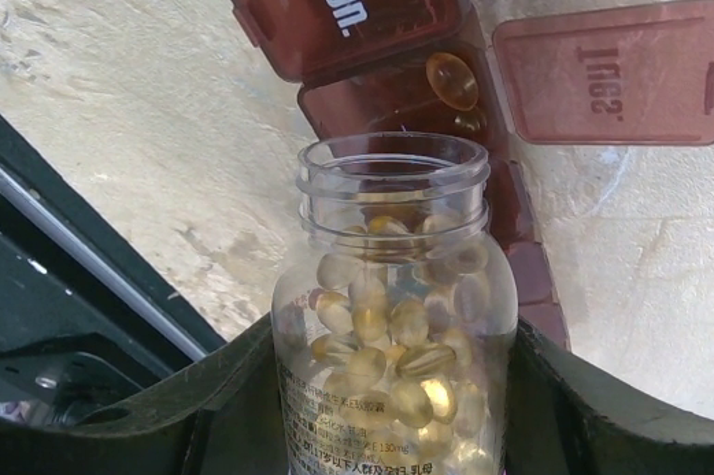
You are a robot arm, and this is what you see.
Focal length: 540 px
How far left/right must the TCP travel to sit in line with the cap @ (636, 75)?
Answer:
1.6 in to the right
